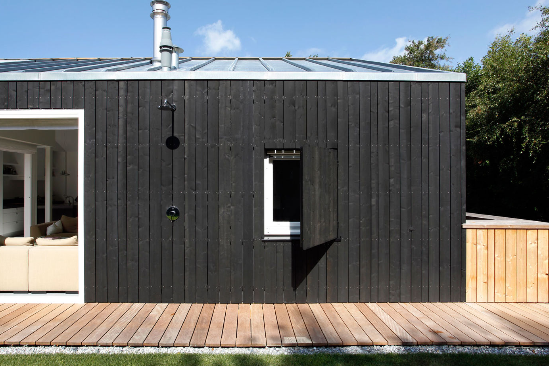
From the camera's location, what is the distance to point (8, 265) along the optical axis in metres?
3.33

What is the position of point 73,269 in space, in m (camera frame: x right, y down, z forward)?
(-2.22, 0.96, 3.36)

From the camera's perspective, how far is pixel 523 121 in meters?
7.78

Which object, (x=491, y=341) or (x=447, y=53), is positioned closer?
(x=491, y=341)

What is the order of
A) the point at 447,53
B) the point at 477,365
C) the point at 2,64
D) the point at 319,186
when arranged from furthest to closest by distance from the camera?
1. the point at 447,53
2. the point at 2,64
3. the point at 319,186
4. the point at 477,365

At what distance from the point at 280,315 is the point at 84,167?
2537 millimetres

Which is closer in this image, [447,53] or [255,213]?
[255,213]

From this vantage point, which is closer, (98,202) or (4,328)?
(4,328)

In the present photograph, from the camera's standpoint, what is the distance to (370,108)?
137 inches

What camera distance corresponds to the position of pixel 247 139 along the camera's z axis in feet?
11.0

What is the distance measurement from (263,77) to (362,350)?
8.83 feet

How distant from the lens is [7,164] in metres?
5.41

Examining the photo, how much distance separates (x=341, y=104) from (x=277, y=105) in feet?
2.25

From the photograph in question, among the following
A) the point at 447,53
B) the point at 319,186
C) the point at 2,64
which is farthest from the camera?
the point at 447,53

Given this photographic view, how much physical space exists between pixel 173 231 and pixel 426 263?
8.99 ft

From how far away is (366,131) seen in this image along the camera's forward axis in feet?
11.4

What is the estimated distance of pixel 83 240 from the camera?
10.6ft

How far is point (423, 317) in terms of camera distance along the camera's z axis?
304cm

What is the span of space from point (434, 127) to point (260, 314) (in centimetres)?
268

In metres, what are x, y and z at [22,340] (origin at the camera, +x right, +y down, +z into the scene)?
(-1.99, 1.24, 2.38)

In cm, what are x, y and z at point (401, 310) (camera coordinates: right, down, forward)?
(127, 128, 323)

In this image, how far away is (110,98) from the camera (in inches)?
129

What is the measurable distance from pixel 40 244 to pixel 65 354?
1.67 m
